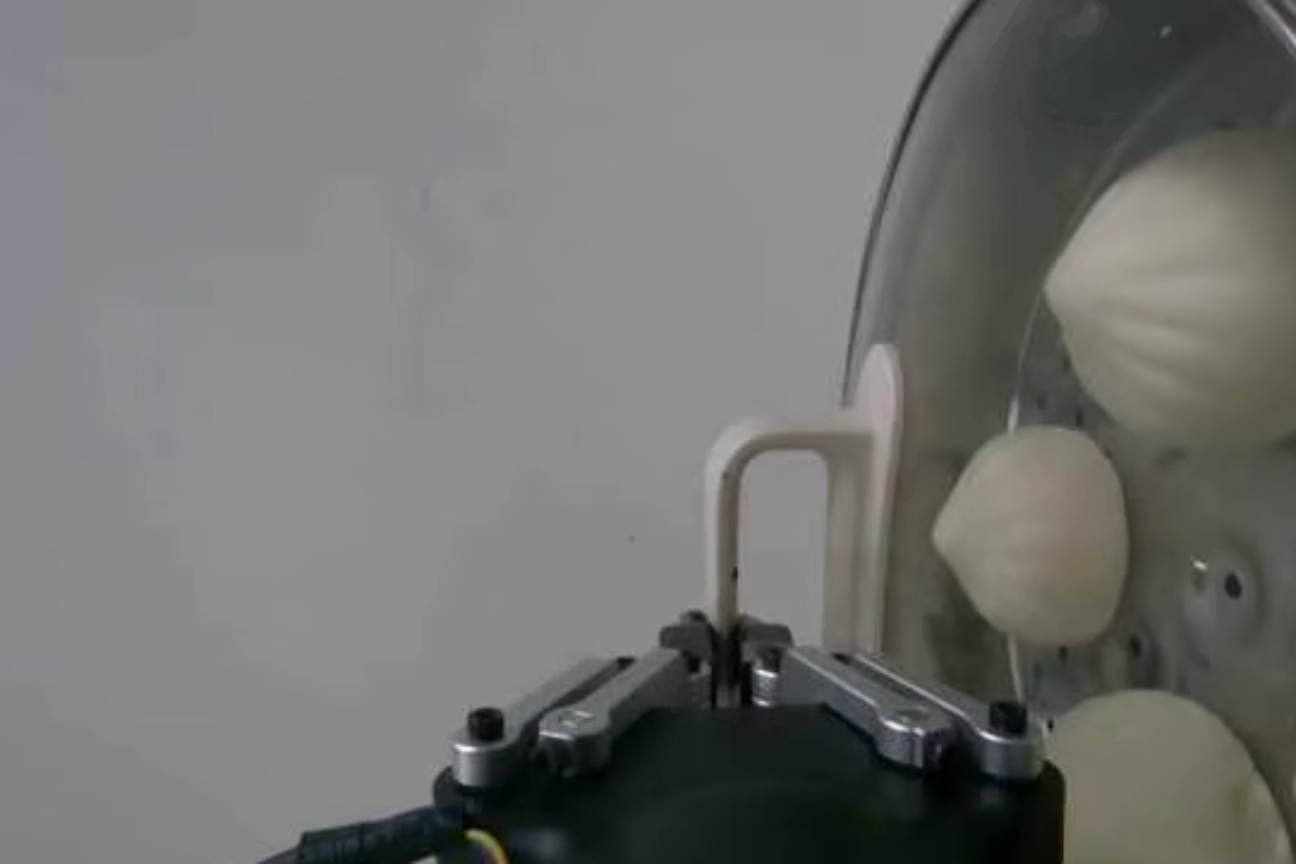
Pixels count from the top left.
> Does the cream-white baozi seen at (x=1033, y=542) stretch wider than 1.4 inches?
yes
